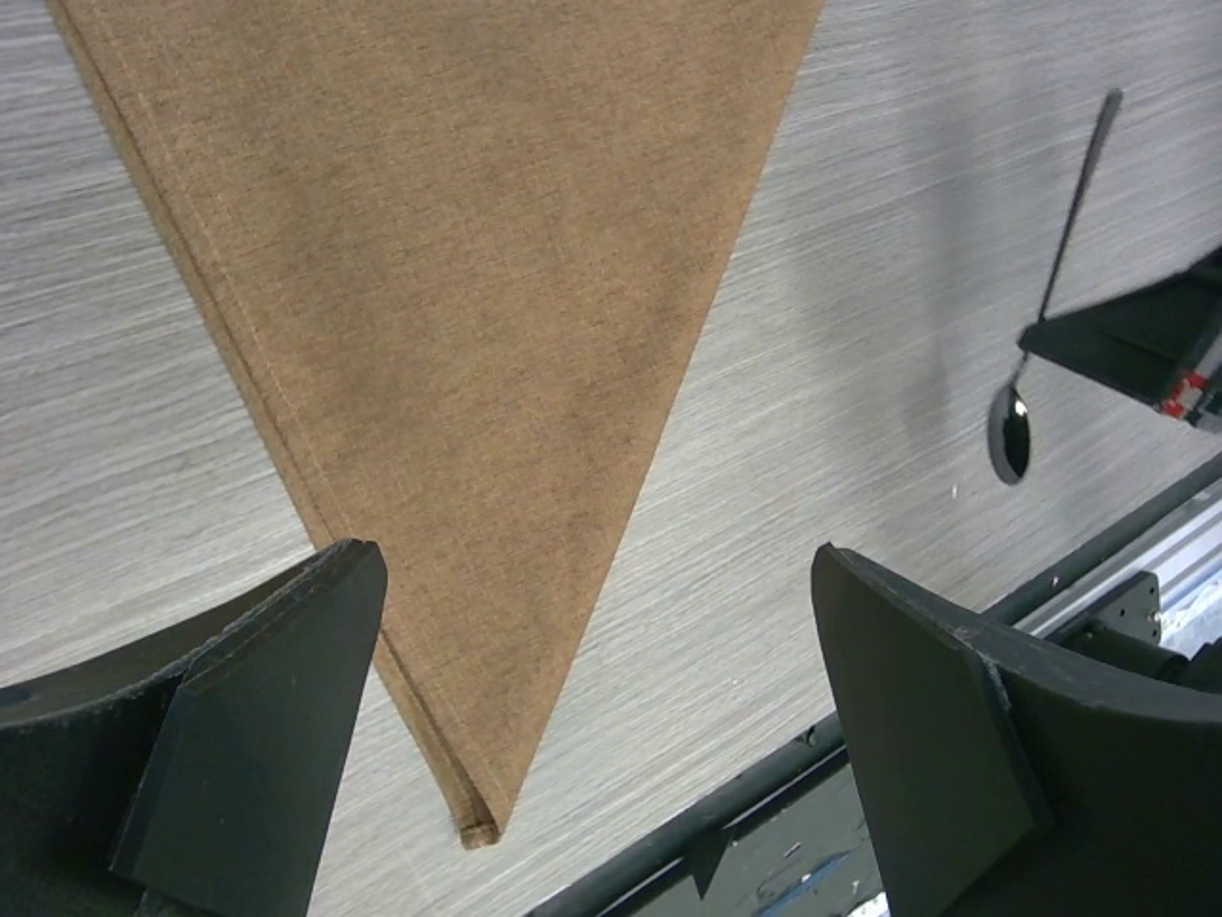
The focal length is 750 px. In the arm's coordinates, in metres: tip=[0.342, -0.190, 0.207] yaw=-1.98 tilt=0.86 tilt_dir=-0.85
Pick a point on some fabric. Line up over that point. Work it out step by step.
Fabric: pixel (447, 220)
Where the gripper would land: (401, 456)
Gap right in the picture: about 0.021 m
Gap up in the picture: about 0.098 m
Picture right, in the arm's axes = (cos(yaw), sin(yaw)) = (cos(-1.98), sin(-1.98)) = (-0.398, -0.917)
Picture up, in the arm's axes = (-sin(yaw), cos(yaw)) = (0.917, -0.398)
Move = gap right * picture right + gap up * picture up = 0.021 * (-0.398, -0.917) + 0.098 * (0.917, -0.398) = (0.082, -0.058) m
Target = tip + move = (0.342, -0.190) + (0.082, -0.058) = (0.424, -0.248) m
Length of the move = sqrt(0.082^2 + (-0.058)^2) = 0.100 m
Already lined up (within 0.02 m)? 0.100 >= 0.02, so no
